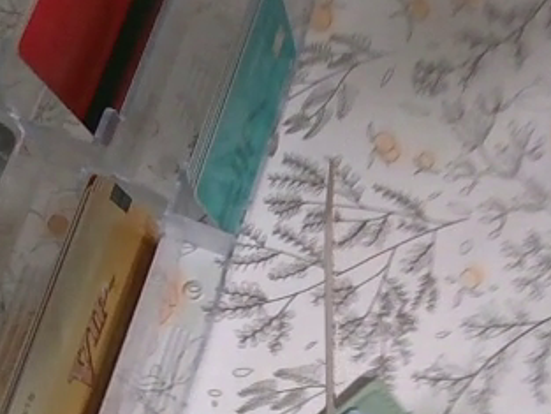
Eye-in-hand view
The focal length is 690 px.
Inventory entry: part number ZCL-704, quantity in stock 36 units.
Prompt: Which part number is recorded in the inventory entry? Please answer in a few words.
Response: Part number ZCL-704

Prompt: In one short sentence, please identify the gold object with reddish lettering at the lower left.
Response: It is a plastic card.

Prompt: Tell me if the table near column 486, row 69 is farther away than pixel column 32, row 233. Return JSON.
Response: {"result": true}

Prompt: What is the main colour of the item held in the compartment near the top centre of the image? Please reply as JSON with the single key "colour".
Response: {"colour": "teal"}

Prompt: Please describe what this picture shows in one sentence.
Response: A clear plastic organizer holding several colourful cards rests on a white surface decorated with a print of leafy branches.

Prompt: I'm trying to figure out if pixel column 36, row 395 or pixel column 161, row 400 is closer to the camera. Which? Return JSON.
Response: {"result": "pixel column 36, row 395"}

Prompt: how far away is pixel column 543, row 134 from the camera in this shot
Give it in cm. Return JSON.
Response: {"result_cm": 31.8}

Prompt: Between pixel column 266, row 178 and pixel column 201, row 143, which is nearer the lens? Return JSON.
Response: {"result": "pixel column 201, row 143"}

